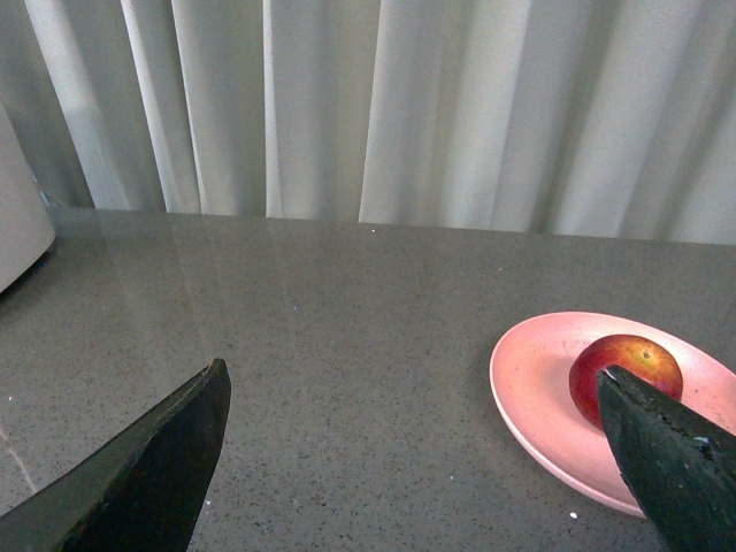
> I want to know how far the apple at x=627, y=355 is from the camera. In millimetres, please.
Roughly 356 millimetres.
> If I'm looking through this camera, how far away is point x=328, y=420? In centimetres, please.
39.3 centimetres or so.
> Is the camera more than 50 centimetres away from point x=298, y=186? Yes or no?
yes
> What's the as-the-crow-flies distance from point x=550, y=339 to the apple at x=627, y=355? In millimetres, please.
Around 117 millimetres, point to point.
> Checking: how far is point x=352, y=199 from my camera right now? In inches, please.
28.8 inches, roughly.
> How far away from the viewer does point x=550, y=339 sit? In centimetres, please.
Point x=550, y=339 sits about 47.2 centimetres away.
